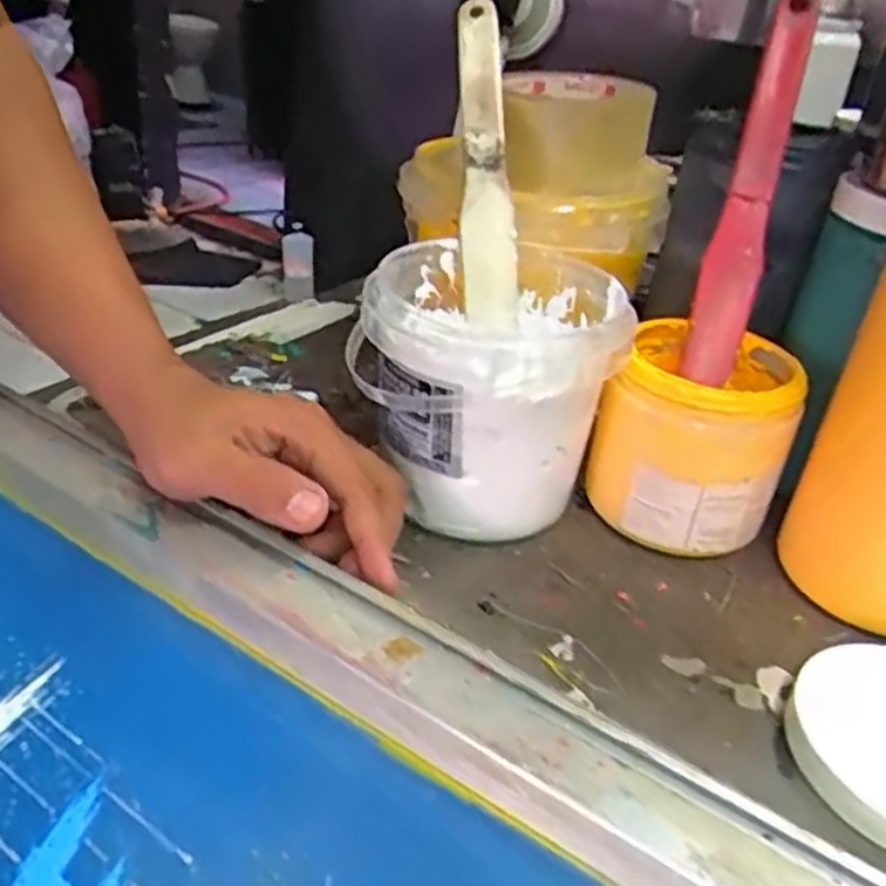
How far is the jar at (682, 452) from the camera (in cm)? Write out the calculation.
Edge pixels: (746, 332), (672, 555)
Physical span: about 11.9 cm
Span in pixels = sqrt((746 - 672)^2 + (555 - 332)^2) = 235 px
Focal length: about 820 px
Depth = focal length * physical span / span in pixels = 820 * 11.9 / 235 = 41.5 cm
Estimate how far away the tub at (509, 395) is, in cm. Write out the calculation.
Edge pixels: (455, 238), (457, 540)
Physical span: about 15.2 cm
Span in pixels = sqrt((457 - 455)^2 + (540 - 238)^2) = 302 px
Depth = focal length * physical span / span in pixels = 820 * 15.2 / 302 = 41.3 cm
